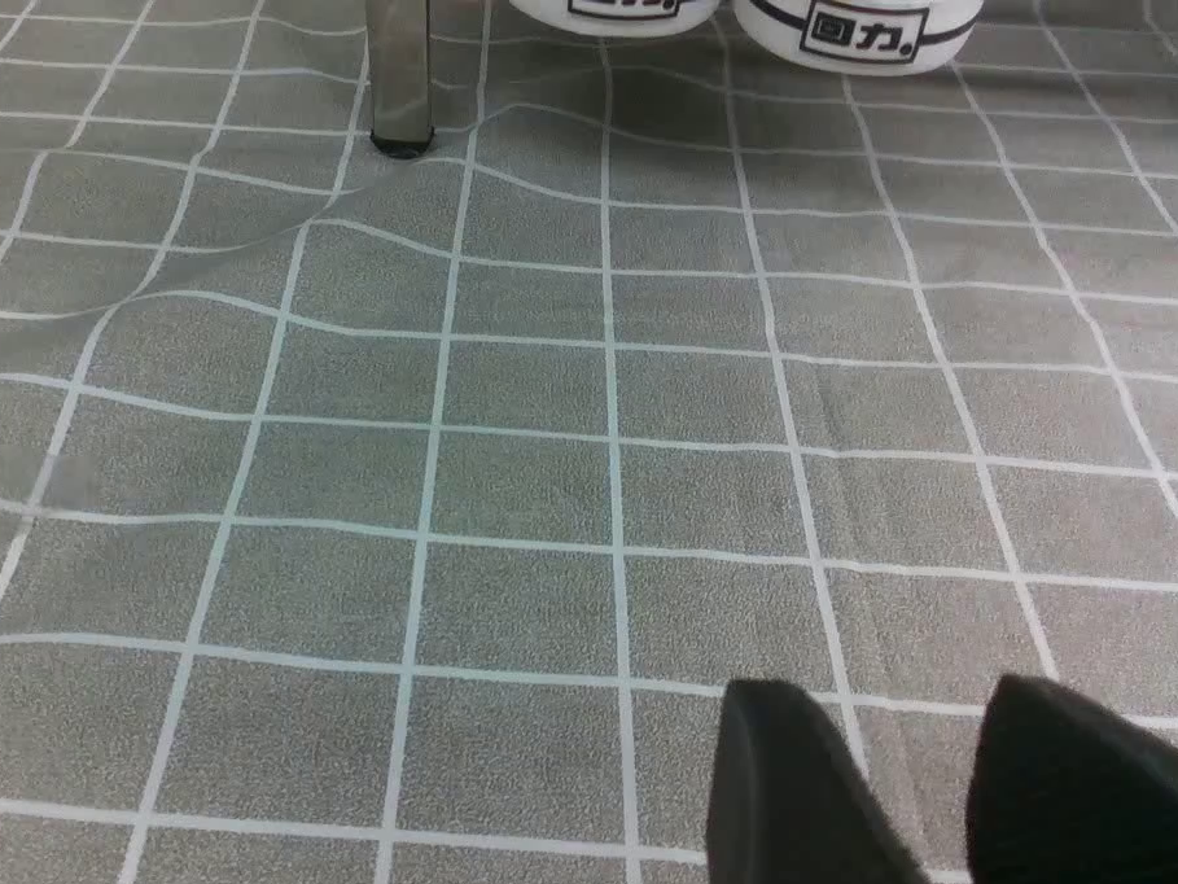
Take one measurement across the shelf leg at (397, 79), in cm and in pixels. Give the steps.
Actual size ≈ 2.1 cm
Opposite edges: (368, 80), (431, 78)
Apparent size = √((431 − 368)² + (80 − 78)²) = 63 px
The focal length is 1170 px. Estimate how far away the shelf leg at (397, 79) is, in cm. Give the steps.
Depth = focal length × actual size / apparent size = 1170 × 2.1 / 63 = 39.0 cm
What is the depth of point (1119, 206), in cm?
40.2
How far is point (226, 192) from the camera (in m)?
0.393
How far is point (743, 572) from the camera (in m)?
0.280
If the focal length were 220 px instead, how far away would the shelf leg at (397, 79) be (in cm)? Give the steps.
Depth = focal length × actual size / apparent size = 220 × 2.1 / 63 = 7.3 cm
